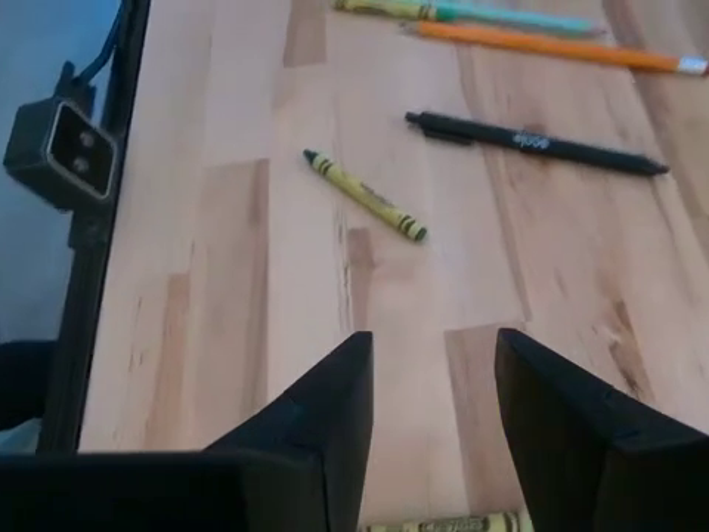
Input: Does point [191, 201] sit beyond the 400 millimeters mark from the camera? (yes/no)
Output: No
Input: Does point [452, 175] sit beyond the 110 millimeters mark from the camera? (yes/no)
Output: Yes
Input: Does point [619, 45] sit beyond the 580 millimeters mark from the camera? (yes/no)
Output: No
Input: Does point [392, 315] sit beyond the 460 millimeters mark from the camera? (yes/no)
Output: No
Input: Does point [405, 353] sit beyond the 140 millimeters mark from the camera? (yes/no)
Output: Yes
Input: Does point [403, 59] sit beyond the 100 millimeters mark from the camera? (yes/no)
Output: Yes
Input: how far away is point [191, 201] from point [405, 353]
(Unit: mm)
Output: Around 155 millimeters, point to point.
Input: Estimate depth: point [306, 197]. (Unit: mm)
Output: Roughly 275 millimeters from the viewpoint.
